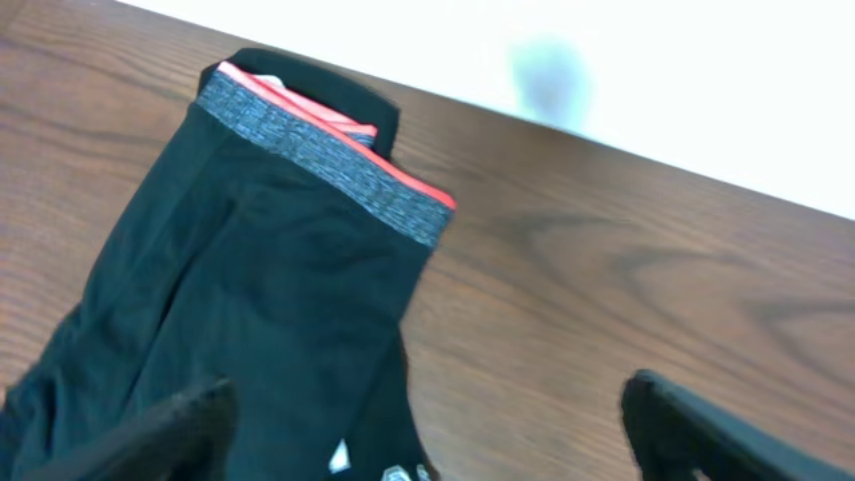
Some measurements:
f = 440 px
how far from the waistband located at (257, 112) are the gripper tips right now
The gap between the jaw tips and the waistband located at (257, 112) is about 12.4in.
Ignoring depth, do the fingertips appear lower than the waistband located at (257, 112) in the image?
Yes.
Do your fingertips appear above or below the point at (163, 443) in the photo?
In the photo, the fingertips are above the point at (163, 443).
